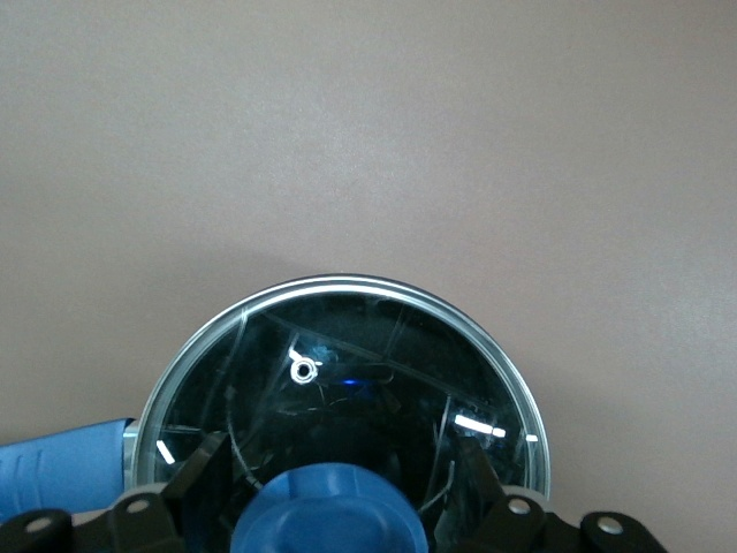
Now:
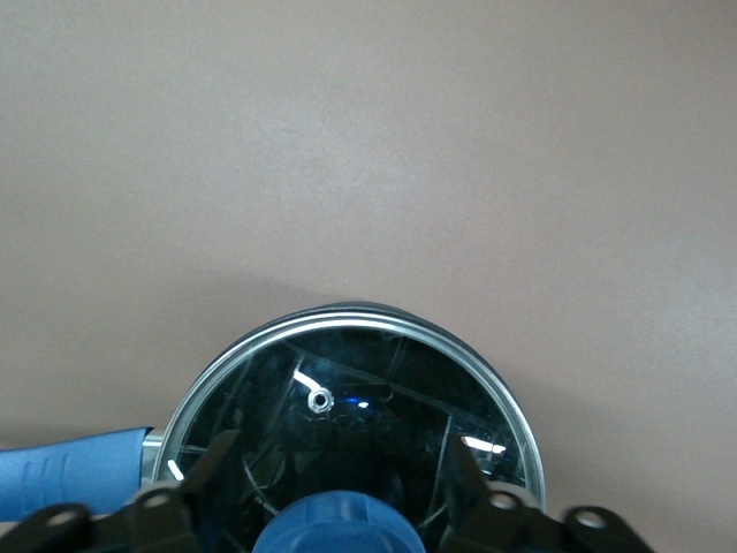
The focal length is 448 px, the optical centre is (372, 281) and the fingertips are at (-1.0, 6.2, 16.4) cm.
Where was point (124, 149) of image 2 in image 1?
[110, 130]
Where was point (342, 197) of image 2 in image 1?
[338, 183]
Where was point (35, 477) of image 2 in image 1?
[7, 476]
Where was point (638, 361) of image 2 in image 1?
[644, 356]
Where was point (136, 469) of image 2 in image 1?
[117, 462]
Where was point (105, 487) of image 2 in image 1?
[85, 482]
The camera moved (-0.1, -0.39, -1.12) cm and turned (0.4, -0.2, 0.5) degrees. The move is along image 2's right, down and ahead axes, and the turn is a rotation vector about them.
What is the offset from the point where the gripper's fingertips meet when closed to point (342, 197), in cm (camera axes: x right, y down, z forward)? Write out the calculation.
Same point in image 1: (338, 183)
Lens distortion: small
With the camera's turn undone = (338, 183) rotated by (-0.4, 0.2, -0.5) degrees = (339, 187)
Shift in y = 187 − 197 = -10 px
Pixels from centre = 187 − 281 = -94 px
Depth = (focal length × move down − pixels from centre × move ahead) ÷ shift = (448 × (-0.39) − (-94) × (-1.12)) ÷ (-10) = (-174.72 − 105.28) ÷ (-10) = -280 ÷ (-10) = 28.0 cm
Right of the camera = (x − centre x) × depth ÷ focal length = (342 − 372) × 28.0 ÷ 448 = -1.9 cm
Down from the camera = (y − centre y) × depth ÷ focal length = (197 − 281) × 28.0 ÷ 448 = -5.2 cm
From the fingertips = (right, down, depth) − fingertips = (-1.9, -5.2, 28.0) − (-1.0, 6.2, 16.4) = (-0.9, -11.4, 11.6) cm
Is that point where the fingertips would close? no
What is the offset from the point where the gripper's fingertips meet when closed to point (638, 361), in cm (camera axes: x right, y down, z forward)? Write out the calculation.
Same point in image 1: (644, 356)
Lens distortion: small
With the camera's turn undone = (644, 356) rotated by (-0.4, 0.2, -0.5) degrees = (647, 357)
Shift in x = 647 − 638 = 9 px, too small to triangulate
Depth ≈ 27.9 cm
Right of the camera ≈ 16.8 cm
Down from the camera ≈ 5.0 cm
From the fingertips = (right, down, depth) − fingertips = (16.8, 5.0, 27.9) − (-1.0, 6.2, 16.4) = (17.8, -1.2, 11.5) cm
Is that point where the fingertips would close? no
